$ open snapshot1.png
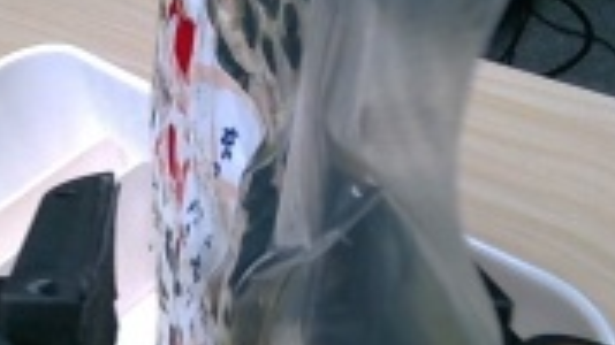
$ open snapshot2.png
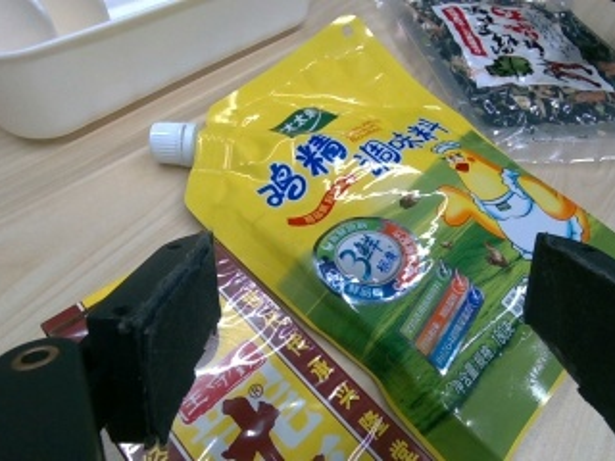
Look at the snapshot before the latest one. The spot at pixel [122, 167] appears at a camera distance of 28.4 cm.
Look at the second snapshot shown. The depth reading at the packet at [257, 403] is 11.9 cm.
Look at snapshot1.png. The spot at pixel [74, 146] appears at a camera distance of 30.0 cm.
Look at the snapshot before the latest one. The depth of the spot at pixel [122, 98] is 26.9 cm.
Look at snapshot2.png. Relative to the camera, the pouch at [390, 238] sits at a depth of 16.5 cm.
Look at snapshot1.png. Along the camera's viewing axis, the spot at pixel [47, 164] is 30.2 cm out.
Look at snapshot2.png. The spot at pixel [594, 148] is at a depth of 24.3 cm.
